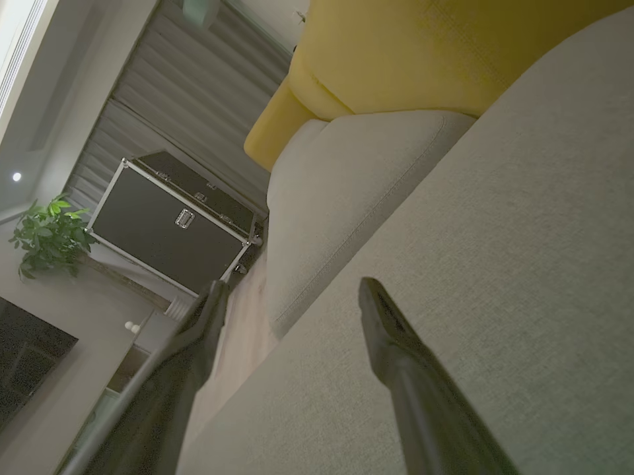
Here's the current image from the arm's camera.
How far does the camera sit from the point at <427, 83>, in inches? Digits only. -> 24.9
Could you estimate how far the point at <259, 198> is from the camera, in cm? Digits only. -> 361.8
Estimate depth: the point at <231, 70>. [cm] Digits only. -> 323.1
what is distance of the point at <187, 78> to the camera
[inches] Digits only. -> 126.2
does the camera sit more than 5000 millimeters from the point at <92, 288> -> no
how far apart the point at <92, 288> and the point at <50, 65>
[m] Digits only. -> 1.995
